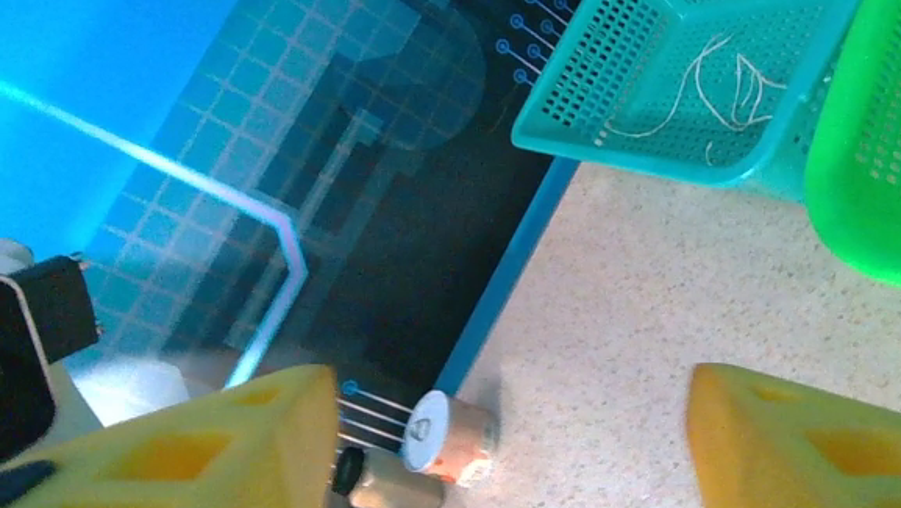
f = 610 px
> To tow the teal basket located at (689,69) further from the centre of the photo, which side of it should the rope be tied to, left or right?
right
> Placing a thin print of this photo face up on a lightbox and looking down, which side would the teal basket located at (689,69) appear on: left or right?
right
